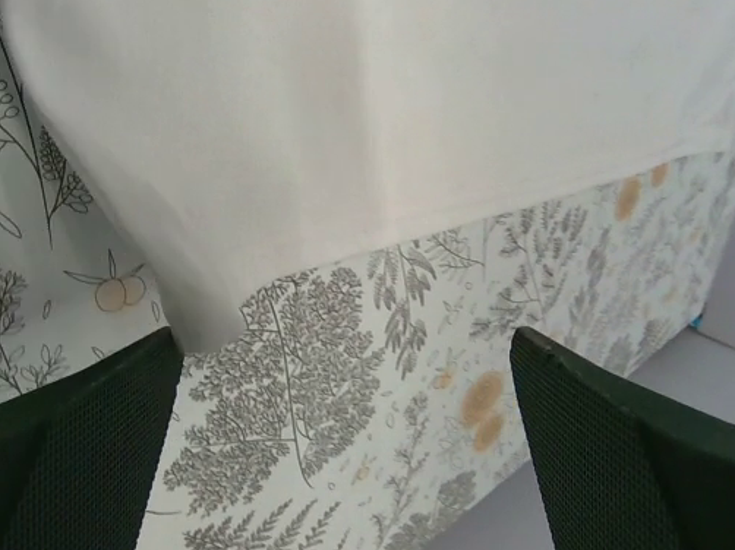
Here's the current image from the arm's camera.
Looking at this photo, would you say pixel <382, 304> is nearer to the camera than pixel <177, 455>?
A. No
B. Yes
Answer: A
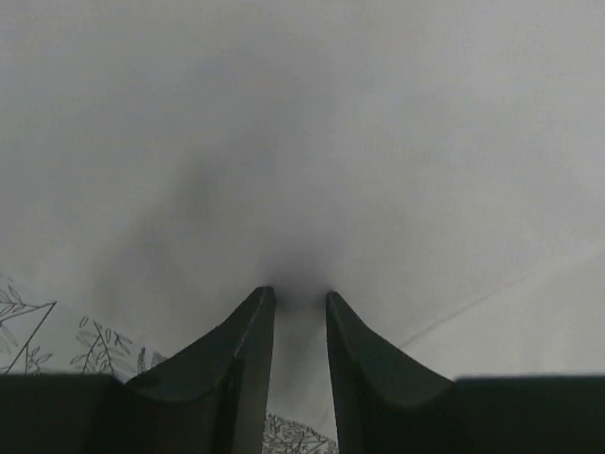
Looking at this photo, would you say pixel <506, 115> is nearer to the camera than pixel <501, 261>?
A. No
B. Yes
Answer: B
